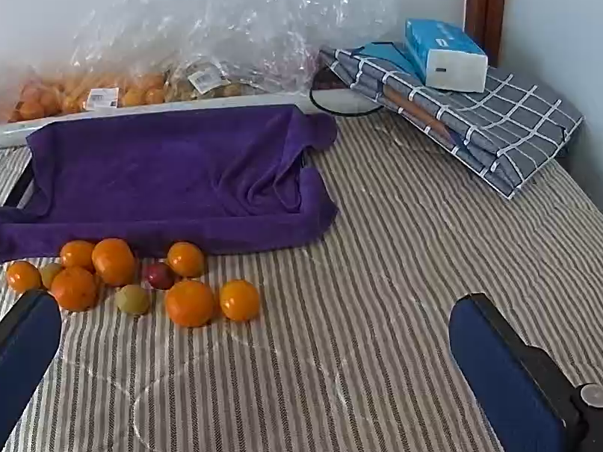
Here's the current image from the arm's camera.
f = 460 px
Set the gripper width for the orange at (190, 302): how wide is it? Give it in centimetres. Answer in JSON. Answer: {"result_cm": 4.3}
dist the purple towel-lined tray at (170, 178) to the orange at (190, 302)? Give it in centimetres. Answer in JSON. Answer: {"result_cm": 19.5}
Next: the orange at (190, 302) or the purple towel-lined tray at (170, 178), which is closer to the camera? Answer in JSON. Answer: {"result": "orange"}
